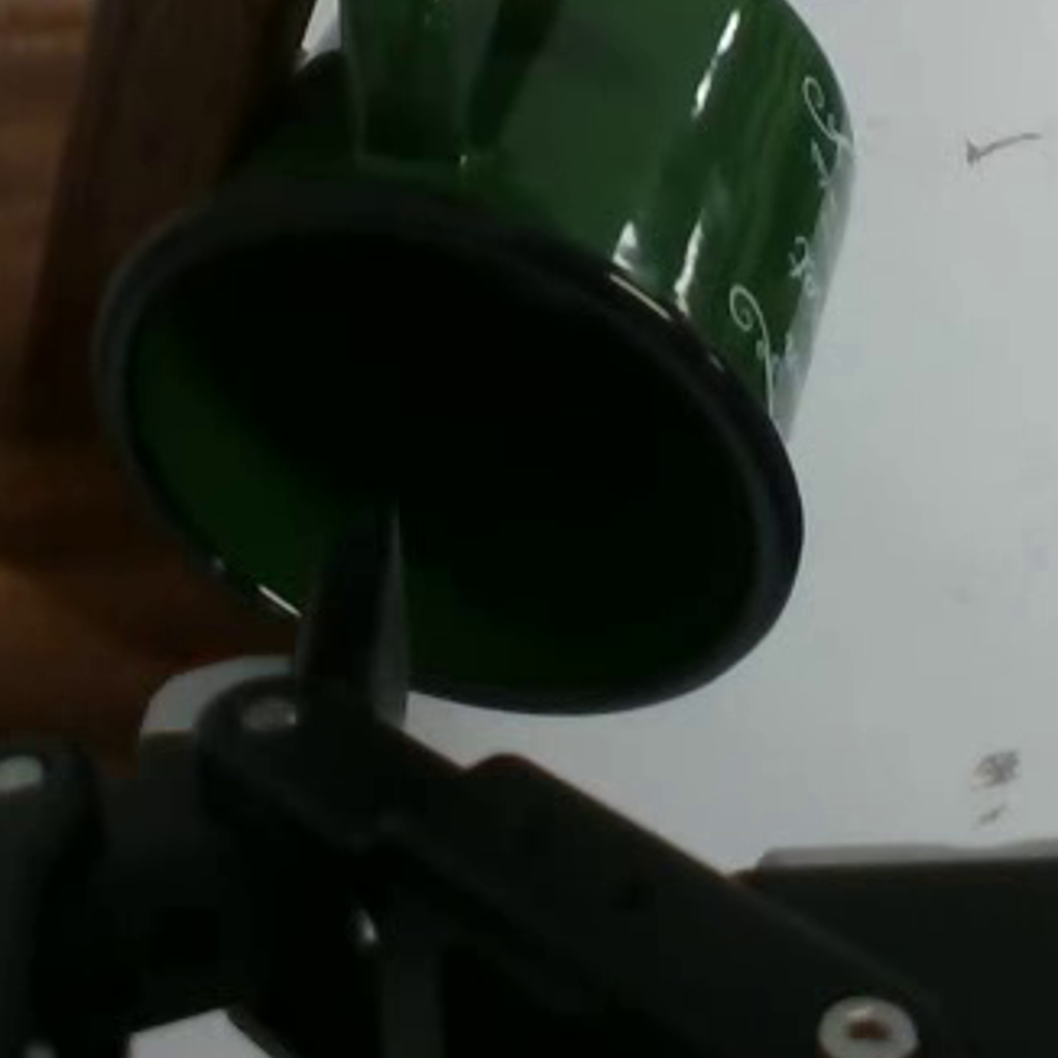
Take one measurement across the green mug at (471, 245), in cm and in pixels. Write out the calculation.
True size ≈ 7.8 cm
Edges: (268, 122), (781, 434)
Size in the image = √((781 - 268)² + (434 - 122)²) = 600 px
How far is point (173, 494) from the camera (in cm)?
27.7
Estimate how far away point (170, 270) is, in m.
0.243
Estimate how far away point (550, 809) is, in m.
0.115
